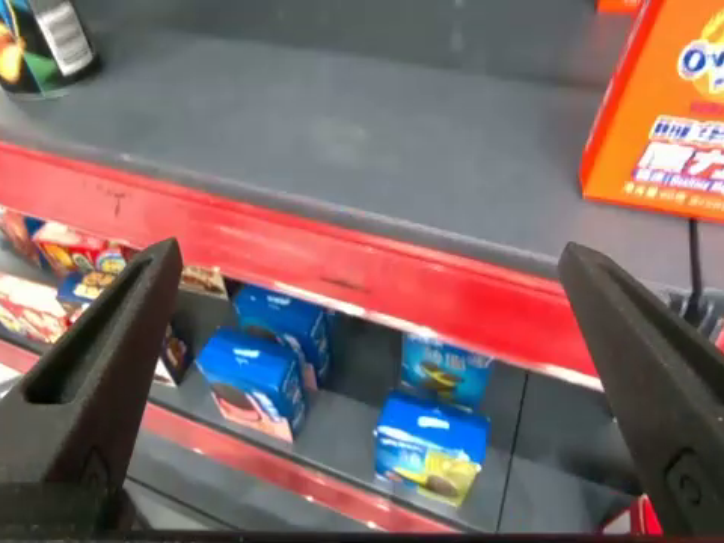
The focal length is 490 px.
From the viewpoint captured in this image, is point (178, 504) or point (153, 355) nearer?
point (153, 355)

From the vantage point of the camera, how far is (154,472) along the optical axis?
693mm

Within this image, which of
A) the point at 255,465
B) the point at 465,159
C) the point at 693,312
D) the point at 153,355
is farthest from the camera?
the point at 255,465

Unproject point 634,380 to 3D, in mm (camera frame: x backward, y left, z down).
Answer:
(-93, -51, 20)

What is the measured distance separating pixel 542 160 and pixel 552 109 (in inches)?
1.84

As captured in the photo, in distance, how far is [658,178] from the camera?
211mm

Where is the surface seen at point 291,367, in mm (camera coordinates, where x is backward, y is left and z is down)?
(-495, 71, 97)

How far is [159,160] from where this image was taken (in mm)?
250

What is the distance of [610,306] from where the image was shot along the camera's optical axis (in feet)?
0.332

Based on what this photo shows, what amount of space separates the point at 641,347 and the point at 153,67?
0.333m

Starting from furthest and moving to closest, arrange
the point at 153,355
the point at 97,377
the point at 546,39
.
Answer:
1. the point at 546,39
2. the point at 153,355
3. the point at 97,377

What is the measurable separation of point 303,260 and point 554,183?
0.125 metres

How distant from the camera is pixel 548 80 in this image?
11.53 inches

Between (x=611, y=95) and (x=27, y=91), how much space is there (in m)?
0.323

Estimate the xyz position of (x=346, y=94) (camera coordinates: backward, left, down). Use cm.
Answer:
(-28.9, 0.9, -10.5)

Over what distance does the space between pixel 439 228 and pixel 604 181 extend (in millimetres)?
75

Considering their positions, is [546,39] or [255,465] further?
[255,465]

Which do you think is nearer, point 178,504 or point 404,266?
point 404,266

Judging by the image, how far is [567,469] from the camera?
55.8cm

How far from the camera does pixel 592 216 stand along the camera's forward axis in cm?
22.3

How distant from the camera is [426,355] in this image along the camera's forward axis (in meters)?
0.550

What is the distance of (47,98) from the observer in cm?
29.7

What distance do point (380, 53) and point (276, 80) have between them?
0.071 m
